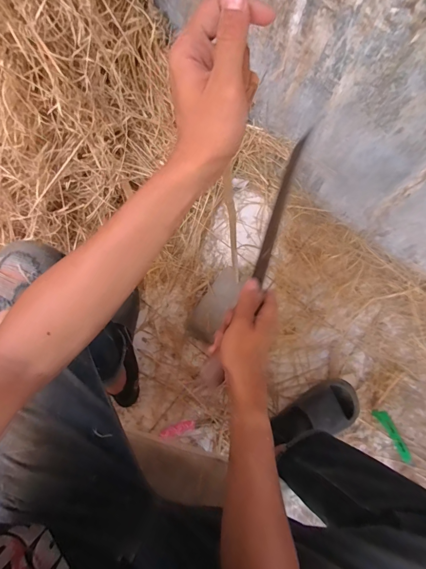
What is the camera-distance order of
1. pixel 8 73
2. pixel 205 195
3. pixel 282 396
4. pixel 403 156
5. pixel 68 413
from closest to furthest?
pixel 68 413 < pixel 8 73 < pixel 403 156 < pixel 282 396 < pixel 205 195

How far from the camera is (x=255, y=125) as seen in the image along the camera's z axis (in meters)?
0.944

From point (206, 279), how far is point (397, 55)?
2.138ft

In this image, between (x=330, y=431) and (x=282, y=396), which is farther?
(x=282, y=396)

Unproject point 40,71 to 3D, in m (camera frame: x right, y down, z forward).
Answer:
(-0.350, -0.432, 0.654)

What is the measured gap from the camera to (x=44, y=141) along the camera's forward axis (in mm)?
727

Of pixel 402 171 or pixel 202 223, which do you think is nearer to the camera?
pixel 402 171

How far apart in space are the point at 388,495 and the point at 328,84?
0.809m

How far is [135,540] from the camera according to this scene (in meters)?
0.436

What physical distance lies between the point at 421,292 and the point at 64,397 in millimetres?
955

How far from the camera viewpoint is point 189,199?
29.6 cm

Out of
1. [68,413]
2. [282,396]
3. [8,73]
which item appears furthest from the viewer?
[282,396]

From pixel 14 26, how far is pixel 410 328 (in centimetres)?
115.9

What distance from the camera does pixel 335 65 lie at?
694 millimetres

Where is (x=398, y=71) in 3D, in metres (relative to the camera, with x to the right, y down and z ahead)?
(0.360, -0.413, 0.625)

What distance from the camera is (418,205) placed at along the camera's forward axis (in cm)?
80.9

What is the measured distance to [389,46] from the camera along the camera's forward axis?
60.3cm

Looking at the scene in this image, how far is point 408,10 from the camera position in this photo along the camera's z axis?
21.66 inches

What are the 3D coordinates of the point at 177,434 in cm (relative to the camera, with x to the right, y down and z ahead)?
(-9.1, 38.1, 81.8)

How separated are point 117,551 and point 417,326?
89.7cm

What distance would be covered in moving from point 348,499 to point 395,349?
558mm

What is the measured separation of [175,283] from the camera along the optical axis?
0.955m

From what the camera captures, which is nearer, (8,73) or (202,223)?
(8,73)
